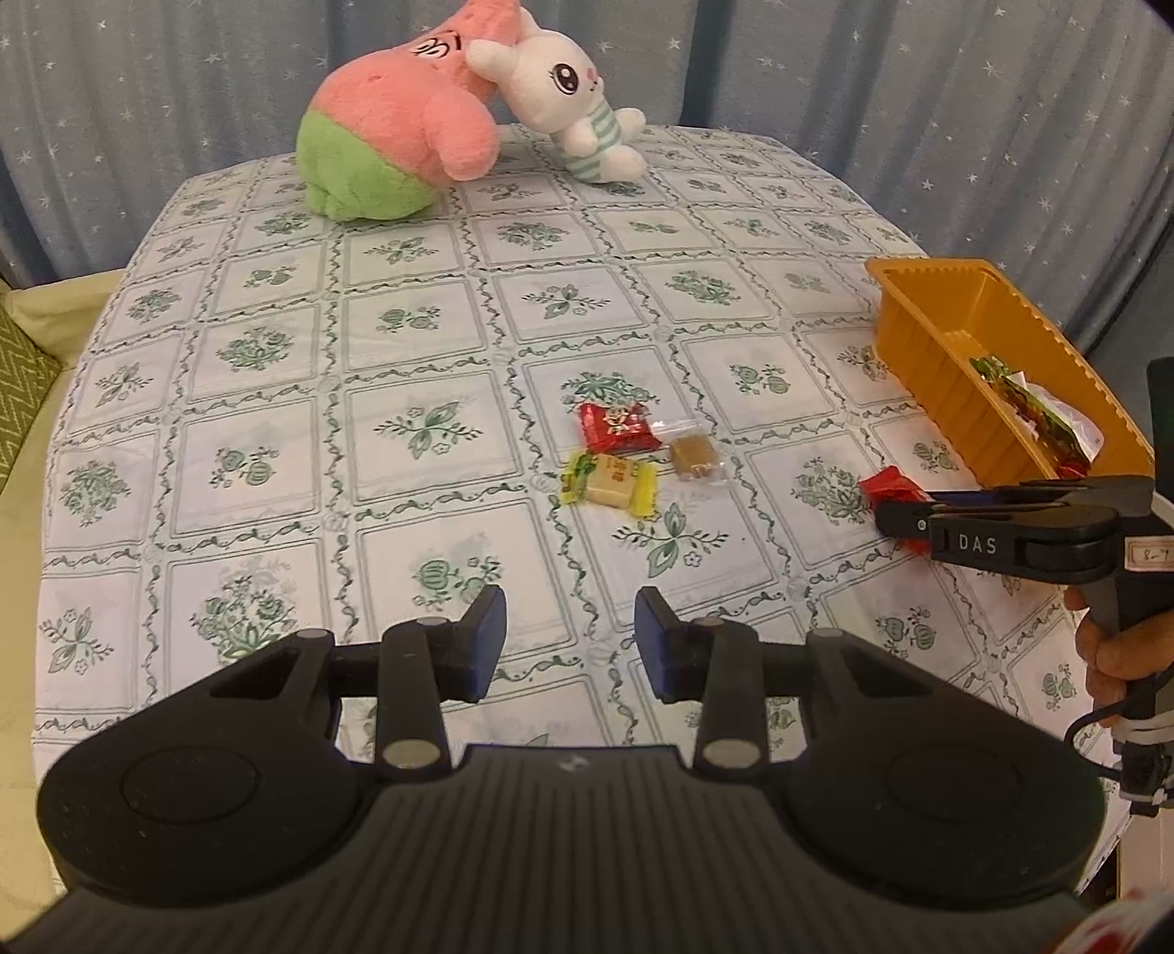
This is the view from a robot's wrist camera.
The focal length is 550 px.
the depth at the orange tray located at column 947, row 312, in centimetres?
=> Looking through the camera, the orange tray located at column 947, row 312 is about 38.4 cm away.
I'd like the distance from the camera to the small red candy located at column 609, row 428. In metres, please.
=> The small red candy located at column 609, row 428 appears at a camera distance of 0.277 m.
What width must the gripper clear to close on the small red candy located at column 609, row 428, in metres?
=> The true width of the small red candy located at column 609, row 428 is 0.035 m.
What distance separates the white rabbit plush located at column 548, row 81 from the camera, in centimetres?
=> The z-distance from the camera to the white rabbit plush located at column 548, row 81 is 35.9 cm.
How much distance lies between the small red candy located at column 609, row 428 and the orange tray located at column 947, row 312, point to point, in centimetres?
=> The actual distance between the small red candy located at column 609, row 428 and the orange tray located at column 947, row 312 is close to 34.7 cm.
